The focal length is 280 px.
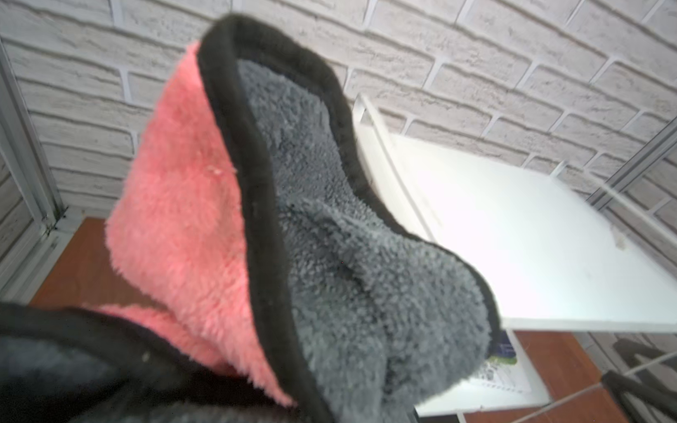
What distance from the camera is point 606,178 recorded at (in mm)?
691

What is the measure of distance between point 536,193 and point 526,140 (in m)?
0.36

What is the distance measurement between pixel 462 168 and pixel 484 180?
0.076 feet

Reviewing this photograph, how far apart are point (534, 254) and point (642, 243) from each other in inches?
27.08

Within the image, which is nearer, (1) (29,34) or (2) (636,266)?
(2) (636,266)

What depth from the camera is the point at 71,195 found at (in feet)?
1.66

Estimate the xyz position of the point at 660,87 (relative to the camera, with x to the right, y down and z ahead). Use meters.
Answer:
(0.612, -0.220, 0.552)

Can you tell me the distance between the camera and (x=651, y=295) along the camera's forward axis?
8.56 inches

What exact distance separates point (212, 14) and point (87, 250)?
0.40 meters

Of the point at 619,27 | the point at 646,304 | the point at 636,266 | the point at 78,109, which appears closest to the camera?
the point at 646,304

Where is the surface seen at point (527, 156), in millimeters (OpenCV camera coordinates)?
(405, -110, 610)

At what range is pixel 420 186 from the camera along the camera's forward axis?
0.721ft

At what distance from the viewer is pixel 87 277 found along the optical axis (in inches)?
16.33

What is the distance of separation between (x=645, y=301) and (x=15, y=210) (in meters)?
0.78

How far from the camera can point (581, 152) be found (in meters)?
0.63

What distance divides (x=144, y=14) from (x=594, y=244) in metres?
0.56

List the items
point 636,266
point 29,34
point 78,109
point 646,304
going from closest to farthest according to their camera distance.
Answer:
point 646,304, point 636,266, point 29,34, point 78,109

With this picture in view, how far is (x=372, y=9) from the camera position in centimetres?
40.9

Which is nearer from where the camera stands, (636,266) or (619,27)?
(636,266)

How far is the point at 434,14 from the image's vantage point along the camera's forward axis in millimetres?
430

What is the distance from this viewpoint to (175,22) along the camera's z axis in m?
0.38

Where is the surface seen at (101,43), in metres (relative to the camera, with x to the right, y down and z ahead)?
(-0.322, -0.213, 0.379)
